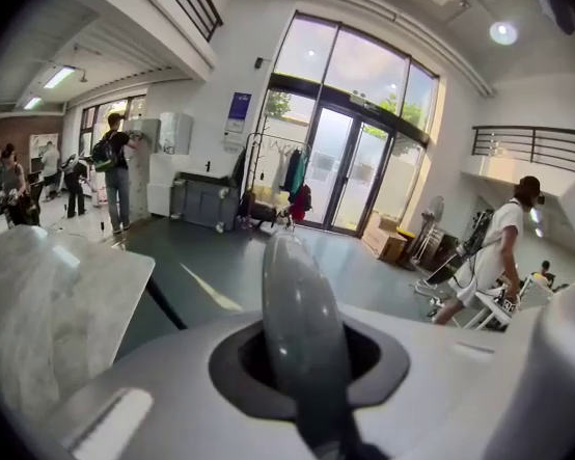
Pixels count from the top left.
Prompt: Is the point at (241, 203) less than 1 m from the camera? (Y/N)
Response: N.

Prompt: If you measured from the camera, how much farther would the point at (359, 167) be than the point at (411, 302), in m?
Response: 1.18

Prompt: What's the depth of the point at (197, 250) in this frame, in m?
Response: 1.73

